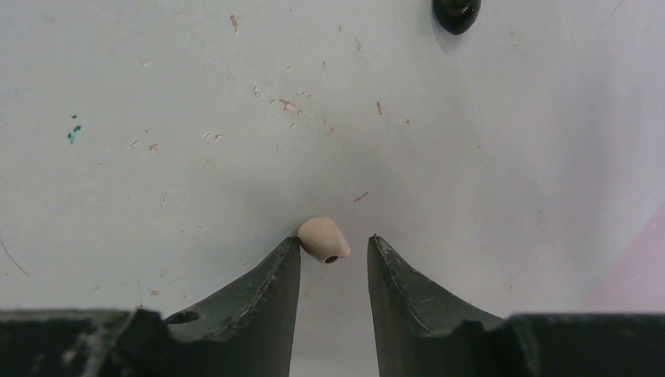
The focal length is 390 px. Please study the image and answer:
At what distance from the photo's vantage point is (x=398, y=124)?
0.155 m

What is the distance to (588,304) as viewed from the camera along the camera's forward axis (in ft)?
1.612

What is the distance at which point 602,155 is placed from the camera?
0.297 m

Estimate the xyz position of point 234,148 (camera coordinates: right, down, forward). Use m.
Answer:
(-0.030, -0.012, 0.119)

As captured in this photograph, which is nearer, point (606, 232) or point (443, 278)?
point (443, 278)

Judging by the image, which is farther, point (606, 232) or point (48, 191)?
point (606, 232)

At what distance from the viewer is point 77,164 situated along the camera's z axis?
97 mm

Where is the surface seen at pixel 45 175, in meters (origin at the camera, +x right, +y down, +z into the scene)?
(-0.070, -0.003, 0.094)

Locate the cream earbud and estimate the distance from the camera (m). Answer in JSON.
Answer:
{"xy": [322, 238], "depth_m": 0.142}

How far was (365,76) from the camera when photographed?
0.445ft

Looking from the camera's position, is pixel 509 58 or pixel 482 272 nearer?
pixel 509 58

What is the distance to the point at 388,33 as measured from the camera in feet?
0.438

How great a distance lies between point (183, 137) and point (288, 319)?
0.059m

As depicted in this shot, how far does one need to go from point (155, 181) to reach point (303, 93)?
52 mm

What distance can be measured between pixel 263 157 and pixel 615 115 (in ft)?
0.905

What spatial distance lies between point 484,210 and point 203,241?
0.166 m

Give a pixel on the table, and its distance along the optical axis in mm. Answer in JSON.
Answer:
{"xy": [128, 116], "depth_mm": 99}

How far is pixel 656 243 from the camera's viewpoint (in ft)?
1.598

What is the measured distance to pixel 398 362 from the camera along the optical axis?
7.1 cm
